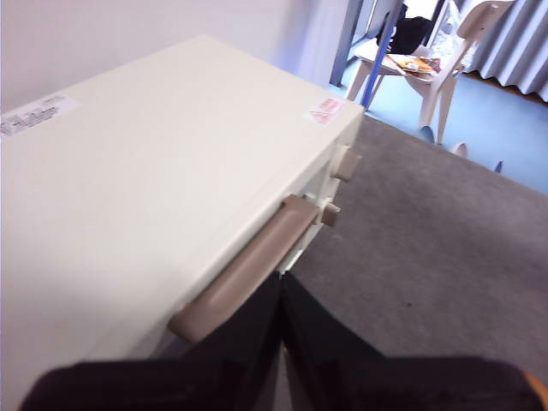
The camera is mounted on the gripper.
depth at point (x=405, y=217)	58.2 cm
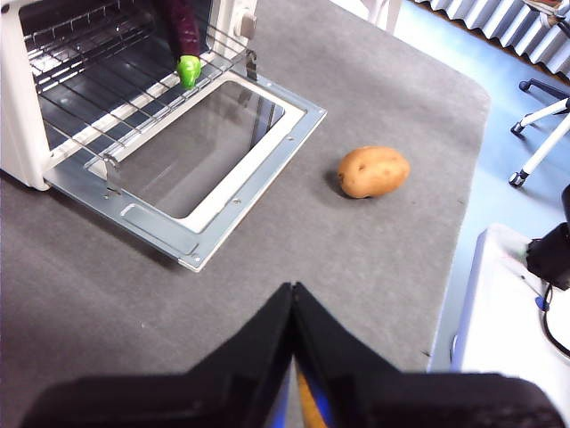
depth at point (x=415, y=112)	67.5 cm
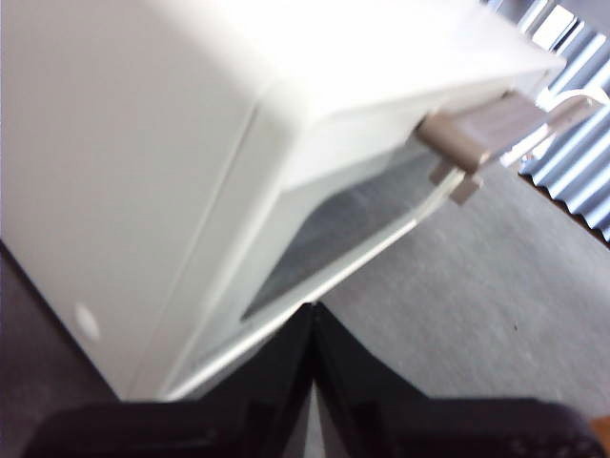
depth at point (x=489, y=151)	15.9 cm
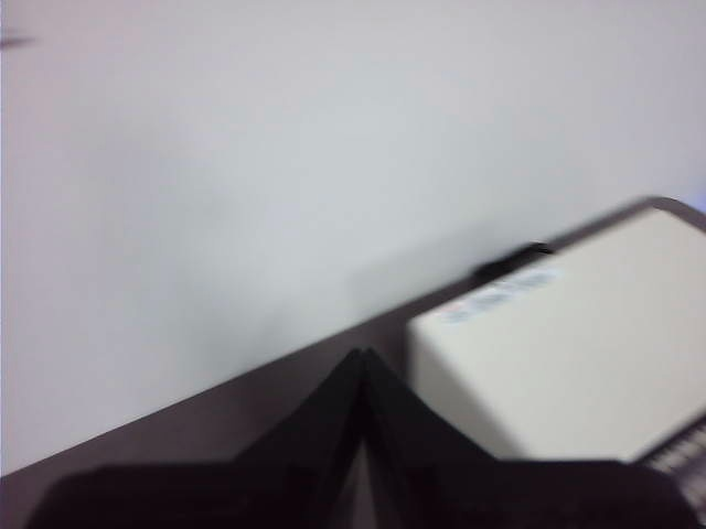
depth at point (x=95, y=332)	55.6 cm
